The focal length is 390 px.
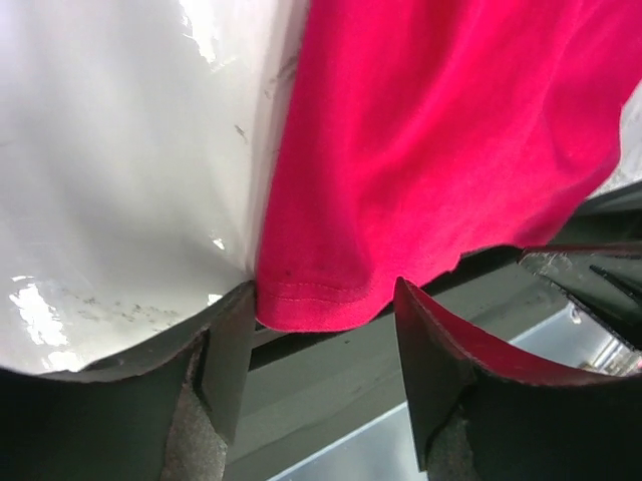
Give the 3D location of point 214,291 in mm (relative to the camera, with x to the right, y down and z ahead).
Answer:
(-41, 18, 142)

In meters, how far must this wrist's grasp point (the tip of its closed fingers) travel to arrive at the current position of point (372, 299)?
0.03

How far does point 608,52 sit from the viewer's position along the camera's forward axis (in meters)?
0.18

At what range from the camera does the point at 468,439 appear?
71 millimetres

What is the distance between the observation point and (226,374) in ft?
0.35

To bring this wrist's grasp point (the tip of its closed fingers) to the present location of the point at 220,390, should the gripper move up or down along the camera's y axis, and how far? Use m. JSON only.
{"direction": "down", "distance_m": 0.020}

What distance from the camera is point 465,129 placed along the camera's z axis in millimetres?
152

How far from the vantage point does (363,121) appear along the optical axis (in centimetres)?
12.8

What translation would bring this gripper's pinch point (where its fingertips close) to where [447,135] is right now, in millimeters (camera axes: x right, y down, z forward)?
(48, -60, 1)

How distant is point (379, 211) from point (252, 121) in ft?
0.20

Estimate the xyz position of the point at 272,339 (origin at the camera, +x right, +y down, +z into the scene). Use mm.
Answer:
(-25, 45, 182)

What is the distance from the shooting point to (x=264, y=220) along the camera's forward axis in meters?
0.14

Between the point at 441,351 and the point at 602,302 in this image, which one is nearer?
the point at 441,351

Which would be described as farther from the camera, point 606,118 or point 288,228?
point 606,118

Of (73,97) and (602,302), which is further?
(602,302)

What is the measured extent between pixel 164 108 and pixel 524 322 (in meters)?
0.36

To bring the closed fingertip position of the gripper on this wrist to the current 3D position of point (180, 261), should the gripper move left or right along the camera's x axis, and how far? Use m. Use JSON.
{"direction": "left", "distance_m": 0.046}

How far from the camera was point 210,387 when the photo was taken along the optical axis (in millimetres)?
92

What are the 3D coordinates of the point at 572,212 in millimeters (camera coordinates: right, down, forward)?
(151, -18, 239)

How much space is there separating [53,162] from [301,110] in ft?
0.21

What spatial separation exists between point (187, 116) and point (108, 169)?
0.079 ft

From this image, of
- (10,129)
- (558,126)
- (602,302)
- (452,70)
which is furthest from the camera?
(602,302)

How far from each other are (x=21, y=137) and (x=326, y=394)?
191 mm

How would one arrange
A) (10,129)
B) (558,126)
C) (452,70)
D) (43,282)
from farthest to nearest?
(558,126)
(452,70)
(43,282)
(10,129)

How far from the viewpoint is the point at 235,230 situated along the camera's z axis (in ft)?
0.43

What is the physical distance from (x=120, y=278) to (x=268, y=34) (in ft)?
0.27

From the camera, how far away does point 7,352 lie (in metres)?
0.11
